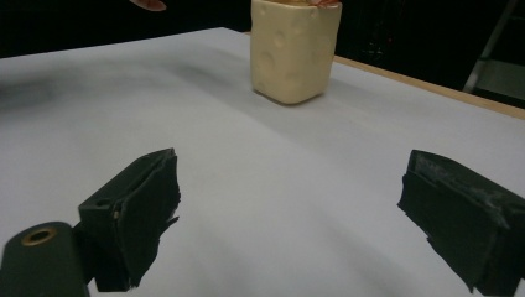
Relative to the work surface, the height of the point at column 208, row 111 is 0.0 cm.
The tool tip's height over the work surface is 8.0 cm.
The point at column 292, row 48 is 7.1 cm above the work surface.
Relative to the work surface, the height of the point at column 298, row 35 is 8.4 cm.
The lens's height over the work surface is 15.1 cm.
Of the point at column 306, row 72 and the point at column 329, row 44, the point at column 329, row 44 is higher.
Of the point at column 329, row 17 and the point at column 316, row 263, the point at column 329, row 17 is higher.
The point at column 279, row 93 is 1.7 cm above the work surface.
